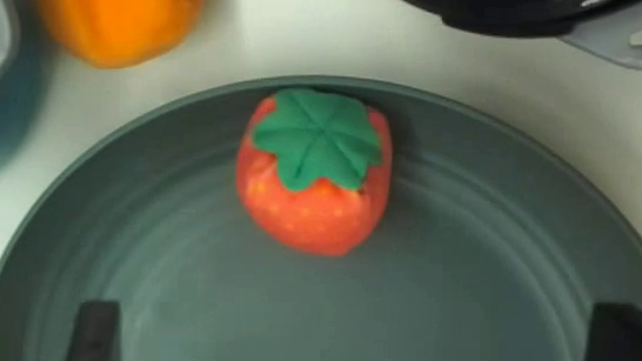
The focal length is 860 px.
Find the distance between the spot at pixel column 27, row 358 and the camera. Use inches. The camera is 12.5in from the spot at pixel column 27, row 358.
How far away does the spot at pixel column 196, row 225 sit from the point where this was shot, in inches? Somewhere near 12.5in.
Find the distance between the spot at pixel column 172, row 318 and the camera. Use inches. 12.9in, roughly.
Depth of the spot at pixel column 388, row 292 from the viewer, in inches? That's 12.5in.
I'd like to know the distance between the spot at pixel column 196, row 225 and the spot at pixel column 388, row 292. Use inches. I'd say 2.9in.
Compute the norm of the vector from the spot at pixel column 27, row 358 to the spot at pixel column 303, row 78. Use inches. 6.0in
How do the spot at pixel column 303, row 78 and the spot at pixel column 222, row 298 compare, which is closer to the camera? The nearer one is the spot at pixel column 303, row 78.
